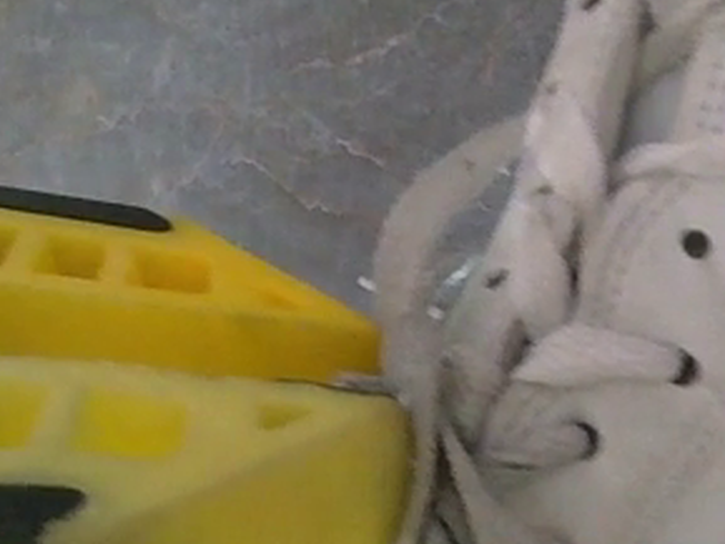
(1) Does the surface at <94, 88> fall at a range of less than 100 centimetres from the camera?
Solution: Yes.
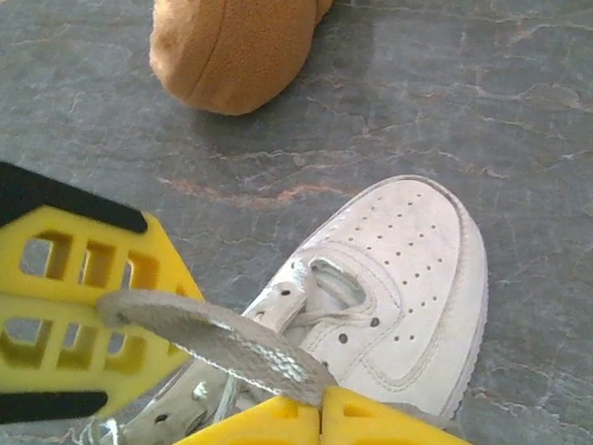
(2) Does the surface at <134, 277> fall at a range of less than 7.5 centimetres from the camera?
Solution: No.
